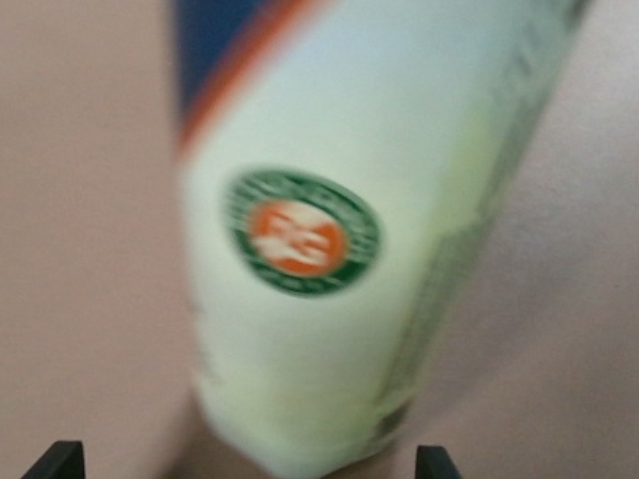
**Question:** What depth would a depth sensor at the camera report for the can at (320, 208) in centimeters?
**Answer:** ~9.6 cm

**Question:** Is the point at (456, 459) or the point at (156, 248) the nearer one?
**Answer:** the point at (456, 459)

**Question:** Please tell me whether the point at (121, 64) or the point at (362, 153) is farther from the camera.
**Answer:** the point at (121, 64)

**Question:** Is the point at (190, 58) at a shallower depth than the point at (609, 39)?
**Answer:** yes

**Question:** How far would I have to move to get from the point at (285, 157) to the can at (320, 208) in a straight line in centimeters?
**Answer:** ~1.1 cm

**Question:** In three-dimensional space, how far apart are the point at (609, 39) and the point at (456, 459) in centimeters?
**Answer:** ~39.3 cm

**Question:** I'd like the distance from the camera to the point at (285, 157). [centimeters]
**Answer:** ~9.1 cm

